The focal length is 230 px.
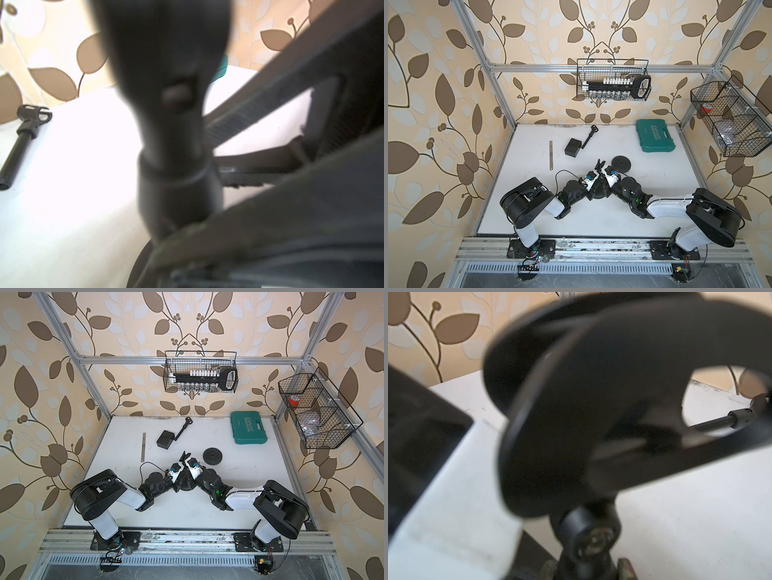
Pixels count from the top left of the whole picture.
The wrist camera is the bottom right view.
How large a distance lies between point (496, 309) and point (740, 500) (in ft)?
2.08

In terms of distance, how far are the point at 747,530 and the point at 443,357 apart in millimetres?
657

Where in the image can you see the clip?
(621,392)

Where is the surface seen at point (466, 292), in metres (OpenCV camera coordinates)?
(-0.259, -0.304, 0.541)

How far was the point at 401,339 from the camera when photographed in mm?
499

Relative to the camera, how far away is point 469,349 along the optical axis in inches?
23.49

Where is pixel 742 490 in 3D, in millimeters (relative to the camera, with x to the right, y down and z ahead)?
(204, 64, 291)

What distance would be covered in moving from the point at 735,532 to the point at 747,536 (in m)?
0.01

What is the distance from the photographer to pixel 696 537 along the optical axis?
246mm

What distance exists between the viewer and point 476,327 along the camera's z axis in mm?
584

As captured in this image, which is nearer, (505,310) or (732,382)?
(732,382)

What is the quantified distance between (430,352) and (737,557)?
26.01 inches

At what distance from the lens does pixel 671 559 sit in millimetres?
229

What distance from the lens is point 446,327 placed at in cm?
54.4

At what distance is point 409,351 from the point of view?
518mm

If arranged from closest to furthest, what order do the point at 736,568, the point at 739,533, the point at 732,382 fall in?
the point at 736,568
the point at 739,533
the point at 732,382

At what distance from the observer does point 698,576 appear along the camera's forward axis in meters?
0.22

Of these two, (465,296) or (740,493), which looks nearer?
(740,493)
